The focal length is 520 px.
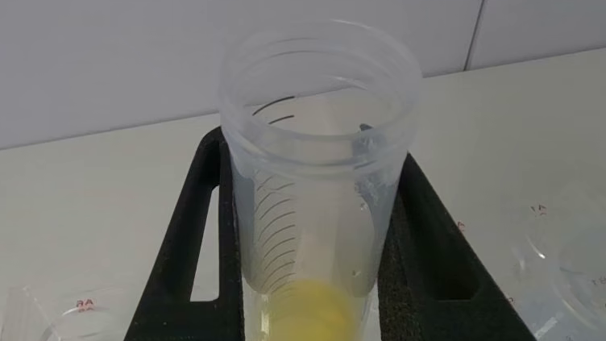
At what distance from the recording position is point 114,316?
260mm

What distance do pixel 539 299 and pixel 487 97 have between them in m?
0.167

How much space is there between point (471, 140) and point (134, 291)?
237mm

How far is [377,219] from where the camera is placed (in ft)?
0.331

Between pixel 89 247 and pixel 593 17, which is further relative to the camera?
pixel 593 17

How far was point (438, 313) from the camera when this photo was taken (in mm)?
77

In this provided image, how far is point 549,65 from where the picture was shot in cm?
42.5

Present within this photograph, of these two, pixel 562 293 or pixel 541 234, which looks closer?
pixel 562 293

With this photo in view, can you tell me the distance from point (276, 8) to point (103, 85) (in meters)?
0.125

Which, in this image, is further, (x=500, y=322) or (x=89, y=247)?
(x=89, y=247)

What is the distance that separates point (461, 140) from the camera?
1.182 ft

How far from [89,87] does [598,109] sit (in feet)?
1.172

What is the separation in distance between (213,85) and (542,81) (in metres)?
0.250

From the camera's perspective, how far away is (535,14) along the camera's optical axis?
15.75 inches

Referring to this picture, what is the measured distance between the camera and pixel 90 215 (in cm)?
30.6

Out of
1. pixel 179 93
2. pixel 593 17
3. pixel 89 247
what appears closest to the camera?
pixel 89 247

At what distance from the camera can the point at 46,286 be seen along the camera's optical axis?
0.271 meters

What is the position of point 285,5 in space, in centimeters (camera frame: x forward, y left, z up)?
(33.6, 1.2, 10.7)

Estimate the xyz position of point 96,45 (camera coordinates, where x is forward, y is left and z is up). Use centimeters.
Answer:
(31.5, 13.0, 7.9)

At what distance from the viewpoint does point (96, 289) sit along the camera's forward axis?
271mm

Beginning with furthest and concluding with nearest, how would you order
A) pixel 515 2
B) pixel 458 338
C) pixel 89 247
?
pixel 515 2 → pixel 89 247 → pixel 458 338

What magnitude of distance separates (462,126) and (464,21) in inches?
3.11

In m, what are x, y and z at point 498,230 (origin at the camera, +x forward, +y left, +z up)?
(0.307, -0.111, -0.034)
